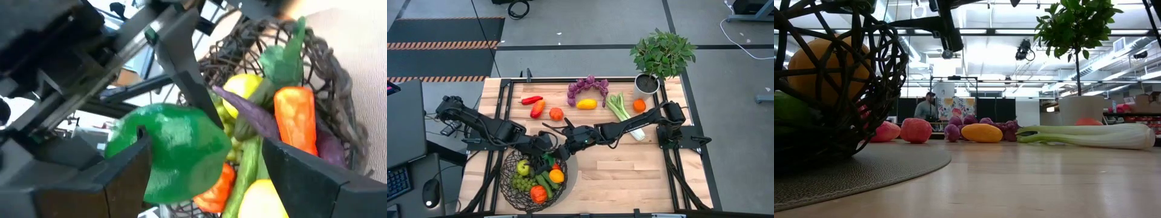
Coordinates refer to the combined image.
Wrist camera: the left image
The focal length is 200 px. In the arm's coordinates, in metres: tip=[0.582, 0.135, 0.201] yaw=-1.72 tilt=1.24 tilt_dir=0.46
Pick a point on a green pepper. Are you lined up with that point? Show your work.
Green pepper: at (175, 148)
Spot straight below the gripper: (368, 179)
Offset right in the picture ≈ -0.012 m
Offset up in the picture ≈ -0.002 m
Picture right, in the arm's axes = (cos(yaw), sin(yaw)) = (cos(-1.72), sin(-1.72)) = (-0.149, -0.989)
Picture up, in the arm's axes = (-sin(yaw), cos(yaw)) = (0.989, -0.149)
Move = offset right × picture right + offset up × picture up = -0.012 × (-0.149, -0.989) + (-0.002) × (0.989, -0.149) = (0.000, 0.012) m
New position = tip + move = (0.582, 0.135) + (0.000, 0.012) = (0.582, 0.147) m
Distance to move = √(0.000² + 0.012²) = 0.012 m
Lined up (within 0.02 m)? 0.012 < 0.02, so yes
